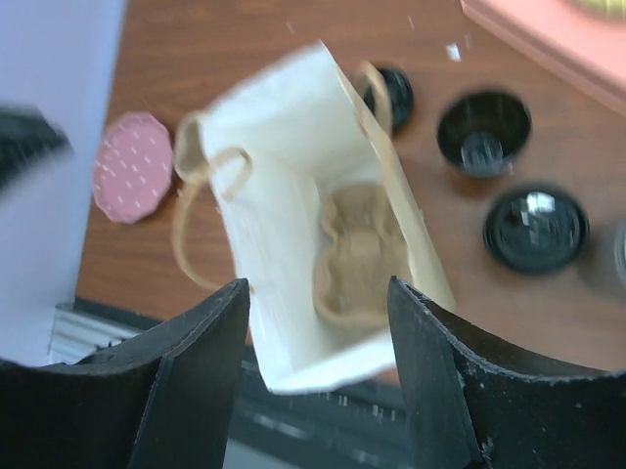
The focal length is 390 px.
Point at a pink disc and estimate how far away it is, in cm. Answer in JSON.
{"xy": [132, 166], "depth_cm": 69.1}
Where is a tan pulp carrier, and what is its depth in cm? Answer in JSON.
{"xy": [357, 258], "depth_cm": 43.5}
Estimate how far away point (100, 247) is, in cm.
72.1
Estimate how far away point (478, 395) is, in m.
0.065
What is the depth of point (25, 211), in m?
0.674
